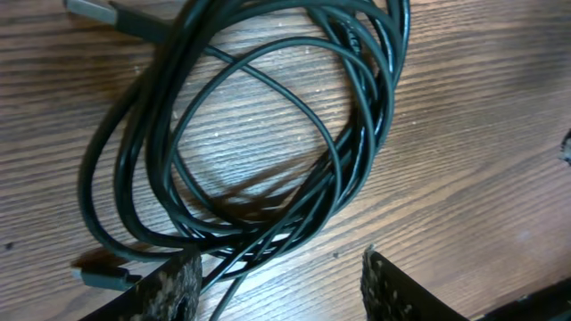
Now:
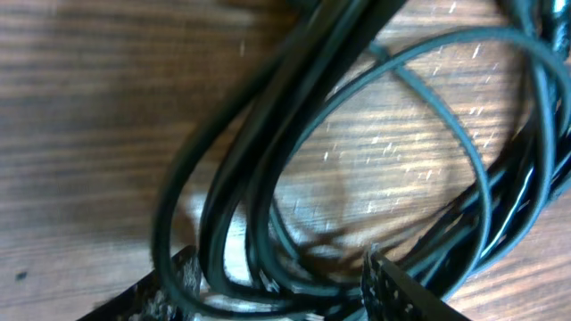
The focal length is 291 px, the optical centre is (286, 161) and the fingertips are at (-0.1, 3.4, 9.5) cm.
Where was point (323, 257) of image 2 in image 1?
[235, 204]
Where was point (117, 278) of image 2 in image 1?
[81, 239]
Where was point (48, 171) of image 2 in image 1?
[15, 167]
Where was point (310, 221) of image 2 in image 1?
[218, 181]
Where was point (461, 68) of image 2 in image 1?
[300, 61]
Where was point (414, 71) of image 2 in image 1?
[263, 68]
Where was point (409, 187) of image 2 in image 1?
[286, 148]
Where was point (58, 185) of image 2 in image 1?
[24, 176]
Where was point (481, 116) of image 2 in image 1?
[326, 94]
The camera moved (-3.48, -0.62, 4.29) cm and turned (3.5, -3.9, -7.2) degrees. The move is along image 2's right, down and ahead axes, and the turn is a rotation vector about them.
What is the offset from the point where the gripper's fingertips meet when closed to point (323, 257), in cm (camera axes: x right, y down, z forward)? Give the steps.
In image 1: (235, 204)
Lens distortion: small
Corrected for the turn = (235, 204) rotated by (-3.5, 3.9, 7.2) degrees = (249, 216)
Parallax in x = 249 - 323 = -74 px
Pixels from centre = 249 - 286 = -37 px
Depth = (focal length · move right - pixels from centre · move ahead) / parallax = (291 · (-3.48) - (-37) · 4.29) / (-74) = (-1012.68 - (-158.73)) / (-74) = -853.95 / (-74) = 11.5 cm
Right of the camera = (x - centre x) · depth / focal length = (323 - 286) · 11.5 / 291 = 1.5 cm
Down from the camera = (y - centre y) · depth / focal length = (257 - 161) · 11.5 / 291 = 3.8 cm
Offset = (right, down, depth) - fingertips = (1.5, 3.8, 11.5) - (-0.1, 3.4, 9.5) = (1.6, 0.4, 2.0) cm
Between the fingers? no
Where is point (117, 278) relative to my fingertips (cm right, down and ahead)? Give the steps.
In image 1: (81, 239)
Lens distortion: small
Corrected for the turn = (81, 239) rotated by (-3.5, 3.9, 7.2) degrees = (98, 230)
Parallax in y = 230 - 278 = -48 px
Pixels from centre = 230 - 161 = 69 px
Depth = (focal length · move down - pixels from centre · move ahead) / parallax = (291 · (-0.62) - 69 · 4.29) / (-48) = (-180.42 - 296.01) / (-48) = -476.43 / (-48) = 9.9 cm
Right of the camera = (x - centre x) · depth / focal length = (117 - 286) · 9.9 / 291 = -5.7 cm
Down from the camera = (y - centre y) · depth / focal length = (278 - 161) · 9.9 / 291 = 4.0 cm
Offset = (right, down, depth) - fingertips = (-5.7, 4.0, 9.9) - (-0.1, 3.4, 9.5) = (-5.6, 0.6, 0.4) cm
Between the fingers? no
